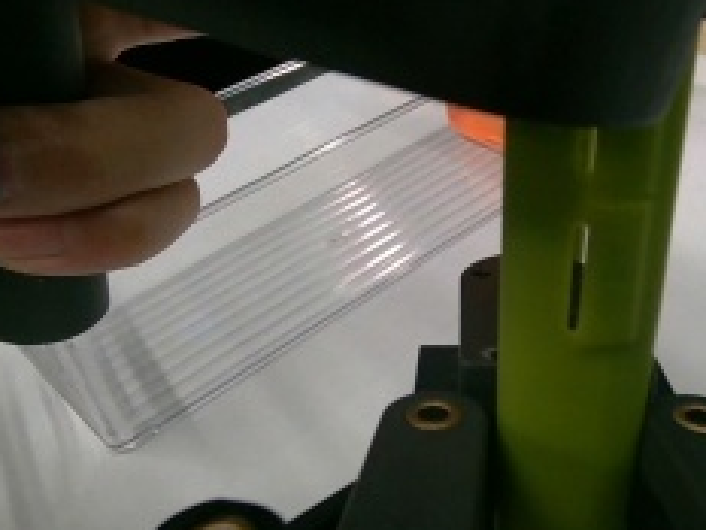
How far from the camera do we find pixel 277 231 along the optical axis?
0.356m

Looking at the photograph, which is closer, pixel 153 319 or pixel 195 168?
pixel 195 168

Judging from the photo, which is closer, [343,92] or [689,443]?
[689,443]

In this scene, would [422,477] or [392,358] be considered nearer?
[422,477]

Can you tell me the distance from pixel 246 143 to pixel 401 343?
24.1 centimetres

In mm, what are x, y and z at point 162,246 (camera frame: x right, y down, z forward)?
(-35, -3, 132)

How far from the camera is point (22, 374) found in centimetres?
32.2

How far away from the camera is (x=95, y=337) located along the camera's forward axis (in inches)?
12.90

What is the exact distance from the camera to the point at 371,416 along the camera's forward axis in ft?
0.785

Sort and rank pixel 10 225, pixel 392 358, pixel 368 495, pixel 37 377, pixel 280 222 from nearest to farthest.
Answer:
pixel 368 495 → pixel 10 225 → pixel 392 358 → pixel 37 377 → pixel 280 222

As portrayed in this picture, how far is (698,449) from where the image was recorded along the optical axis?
0.063 meters

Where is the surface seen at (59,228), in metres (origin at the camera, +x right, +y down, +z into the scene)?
(-0.049, -0.006, 0.122)

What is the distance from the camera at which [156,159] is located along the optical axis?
0.124 meters

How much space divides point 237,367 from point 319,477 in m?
0.072

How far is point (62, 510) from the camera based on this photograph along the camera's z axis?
0.822 feet

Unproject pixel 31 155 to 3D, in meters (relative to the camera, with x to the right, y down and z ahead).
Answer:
(-0.049, -0.017, 0.111)

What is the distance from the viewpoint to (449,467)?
0.065m

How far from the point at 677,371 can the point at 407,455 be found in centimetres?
17.9

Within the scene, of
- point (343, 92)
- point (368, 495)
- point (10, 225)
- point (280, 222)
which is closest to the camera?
point (368, 495)

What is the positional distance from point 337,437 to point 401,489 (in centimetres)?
17.8

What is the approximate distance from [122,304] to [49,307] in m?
0.212

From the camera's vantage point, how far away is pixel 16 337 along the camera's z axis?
140 mm

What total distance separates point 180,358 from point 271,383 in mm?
50
